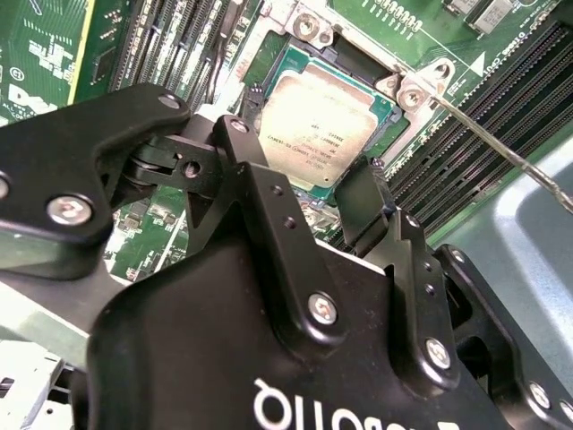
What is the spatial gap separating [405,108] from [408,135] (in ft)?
0.04

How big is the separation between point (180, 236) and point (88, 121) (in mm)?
117

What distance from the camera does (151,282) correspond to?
0.07 metres

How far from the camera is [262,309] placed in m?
0.07

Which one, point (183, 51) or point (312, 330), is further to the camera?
point (183, 51)

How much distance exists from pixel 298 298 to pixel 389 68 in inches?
3.81

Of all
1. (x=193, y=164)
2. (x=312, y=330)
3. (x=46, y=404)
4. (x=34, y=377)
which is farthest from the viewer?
(x=34, y=377)

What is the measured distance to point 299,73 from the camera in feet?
0.42

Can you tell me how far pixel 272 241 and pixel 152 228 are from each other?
0.433 feet

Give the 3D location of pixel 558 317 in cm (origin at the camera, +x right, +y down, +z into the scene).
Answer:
(9.5, 3.6, 12.1)

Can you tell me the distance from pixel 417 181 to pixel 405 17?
0.07 m

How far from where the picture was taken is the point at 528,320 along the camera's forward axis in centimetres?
12.8

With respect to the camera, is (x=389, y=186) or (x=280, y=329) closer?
(x=280, y=329)

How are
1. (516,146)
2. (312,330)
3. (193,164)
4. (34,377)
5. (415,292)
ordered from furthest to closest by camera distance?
(34,377), (516,146), (193,164), (415,292), (312,330)

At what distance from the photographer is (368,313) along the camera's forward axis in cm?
8.3

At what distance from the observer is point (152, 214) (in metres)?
0.18

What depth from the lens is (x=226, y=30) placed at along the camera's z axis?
124 millimetres

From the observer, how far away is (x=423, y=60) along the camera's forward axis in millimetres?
127

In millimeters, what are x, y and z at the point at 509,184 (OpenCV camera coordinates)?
(102, -13, 159)

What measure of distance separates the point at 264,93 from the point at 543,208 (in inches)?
4.87

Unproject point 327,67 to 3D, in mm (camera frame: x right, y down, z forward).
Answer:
(15, -52, 127)

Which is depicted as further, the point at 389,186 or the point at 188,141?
the point at 389,186

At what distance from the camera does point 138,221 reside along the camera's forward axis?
186 mm
